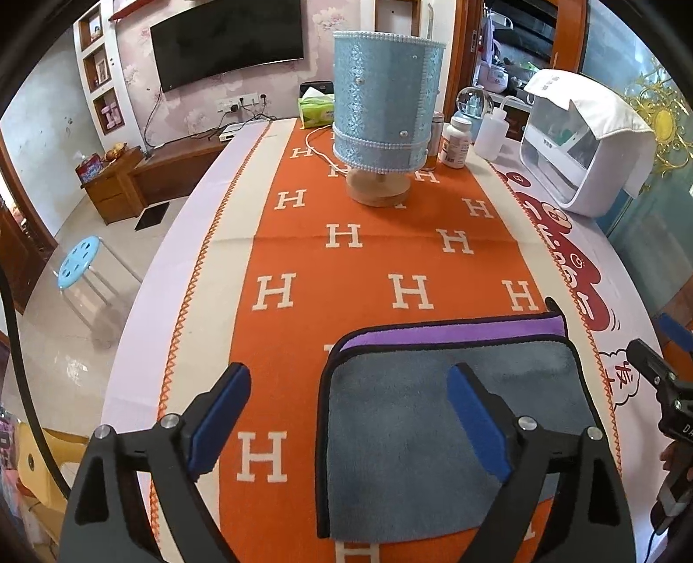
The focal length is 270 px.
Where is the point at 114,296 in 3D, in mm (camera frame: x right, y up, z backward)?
(-1413, -69, -1191)

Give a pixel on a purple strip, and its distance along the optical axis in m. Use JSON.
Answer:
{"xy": [453, 335], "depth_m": 0.251}

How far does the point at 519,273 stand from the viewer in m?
0.309

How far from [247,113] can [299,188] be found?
1.770 meters

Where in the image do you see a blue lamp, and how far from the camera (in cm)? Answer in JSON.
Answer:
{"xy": [385, 111], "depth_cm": 25.7}

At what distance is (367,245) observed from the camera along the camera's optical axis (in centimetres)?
33.4

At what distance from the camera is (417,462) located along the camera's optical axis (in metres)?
0.172

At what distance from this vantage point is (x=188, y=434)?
0.061 metres

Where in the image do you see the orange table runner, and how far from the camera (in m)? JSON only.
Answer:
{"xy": [304, 260], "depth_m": 0.319}

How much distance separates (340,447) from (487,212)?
39.3 cm

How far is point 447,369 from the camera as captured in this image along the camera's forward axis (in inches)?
8.85

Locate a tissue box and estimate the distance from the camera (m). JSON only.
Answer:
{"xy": [316, 112], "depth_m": 0.561}

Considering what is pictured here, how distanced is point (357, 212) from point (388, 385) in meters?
0.245

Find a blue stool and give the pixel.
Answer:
[79,262]

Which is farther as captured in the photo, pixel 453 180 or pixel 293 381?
pixel 453 180

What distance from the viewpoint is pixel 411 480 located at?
162 mm

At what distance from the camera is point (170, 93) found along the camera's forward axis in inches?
52.94

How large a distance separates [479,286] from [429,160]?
0.271 meters

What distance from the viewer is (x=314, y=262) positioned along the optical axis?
0.317 m

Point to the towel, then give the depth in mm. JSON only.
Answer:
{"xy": [405, 417], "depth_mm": 198}

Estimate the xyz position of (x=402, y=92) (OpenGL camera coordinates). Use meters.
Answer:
(0.060, 0.207, -0.236)

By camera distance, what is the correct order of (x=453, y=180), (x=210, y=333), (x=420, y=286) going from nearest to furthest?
(x=210, y=333)
(x=420, y=286)
(x=453, y=180)

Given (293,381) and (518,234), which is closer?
(293,381)
